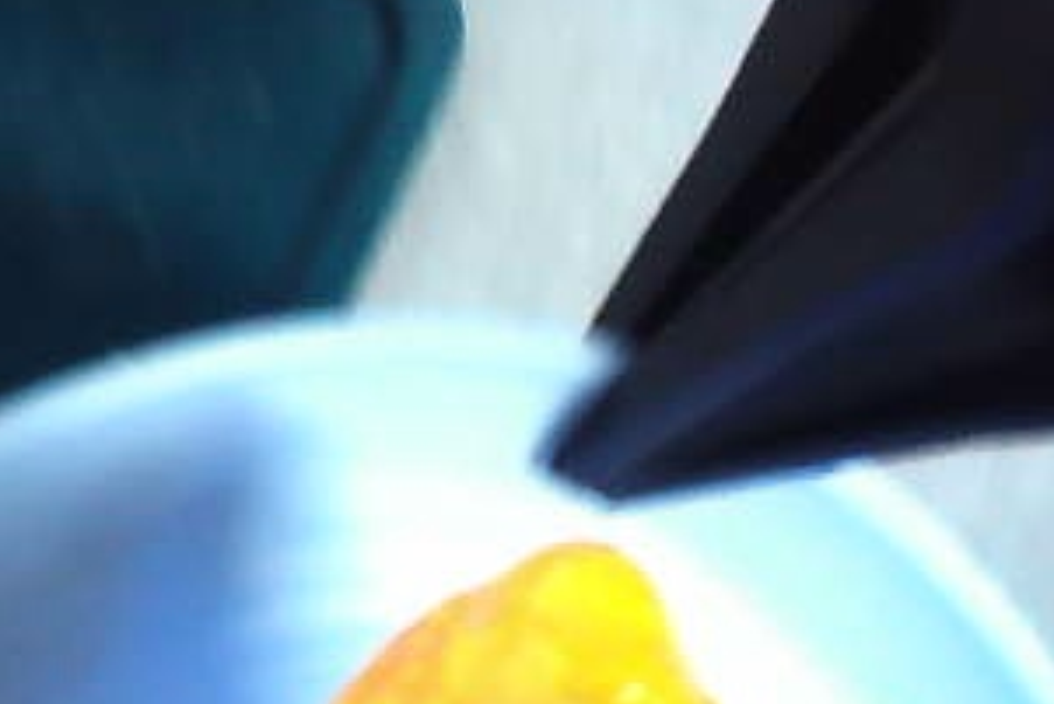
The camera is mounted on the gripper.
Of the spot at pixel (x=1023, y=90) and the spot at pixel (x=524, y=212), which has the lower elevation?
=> The spot at pixel (x=524, y=212) is lower.
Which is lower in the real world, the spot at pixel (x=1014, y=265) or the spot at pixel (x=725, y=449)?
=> The spot at pixel (x=725, y=449) is lower.
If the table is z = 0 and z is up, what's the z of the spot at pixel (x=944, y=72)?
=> Its height is 17.4 centimeters.
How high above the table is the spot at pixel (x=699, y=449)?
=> Its height is 14.7 centimeters.
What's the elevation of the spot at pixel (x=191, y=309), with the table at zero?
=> It's 0.0 centimeters up.
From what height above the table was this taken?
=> The camera is at 27.2 centimeters.
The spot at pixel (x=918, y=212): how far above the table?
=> It's 17.1 centimeters up.
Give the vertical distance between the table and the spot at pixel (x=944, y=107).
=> Its height is 17.4 centimeters.
